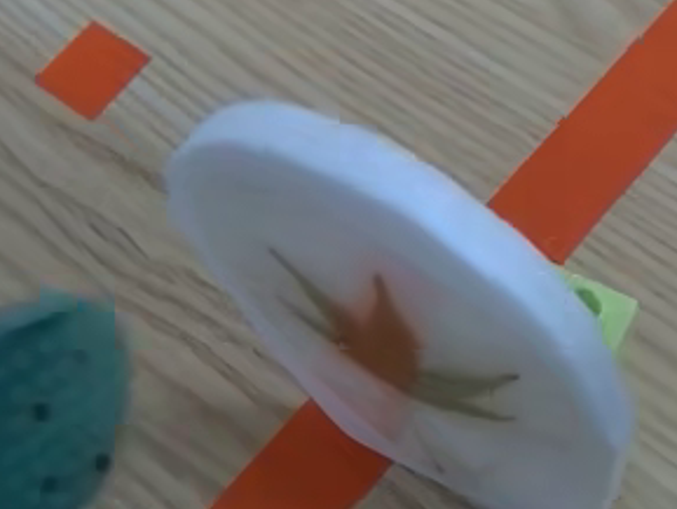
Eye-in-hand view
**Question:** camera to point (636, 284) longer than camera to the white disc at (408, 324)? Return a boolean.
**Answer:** true

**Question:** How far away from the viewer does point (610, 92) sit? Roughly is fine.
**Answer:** 18 cm

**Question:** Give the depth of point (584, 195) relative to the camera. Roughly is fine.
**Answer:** 18 cm

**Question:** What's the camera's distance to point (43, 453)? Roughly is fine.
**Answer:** 12 cm

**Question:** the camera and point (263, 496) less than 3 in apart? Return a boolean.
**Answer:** false

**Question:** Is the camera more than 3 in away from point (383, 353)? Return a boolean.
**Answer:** true

